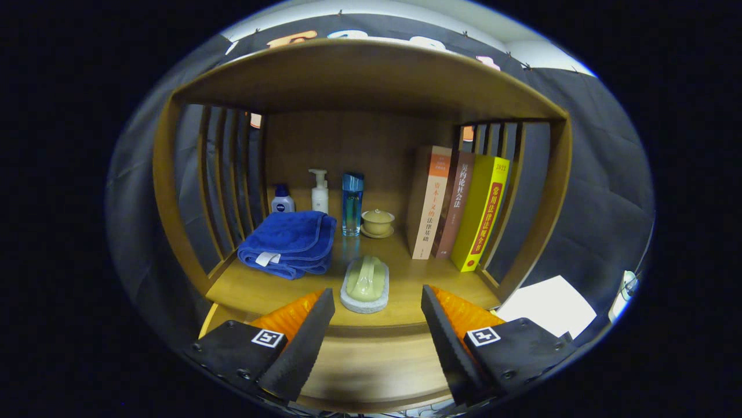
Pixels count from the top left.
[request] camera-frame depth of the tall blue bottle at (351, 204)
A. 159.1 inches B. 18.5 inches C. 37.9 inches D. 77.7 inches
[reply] B.
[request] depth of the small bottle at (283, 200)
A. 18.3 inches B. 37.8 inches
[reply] A.
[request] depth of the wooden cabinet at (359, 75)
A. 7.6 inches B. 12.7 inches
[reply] A.
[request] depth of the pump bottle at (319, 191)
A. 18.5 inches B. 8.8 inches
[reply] A.
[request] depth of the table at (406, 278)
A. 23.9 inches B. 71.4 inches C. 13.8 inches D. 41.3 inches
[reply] C.
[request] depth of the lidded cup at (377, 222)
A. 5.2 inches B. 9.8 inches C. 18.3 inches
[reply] C.
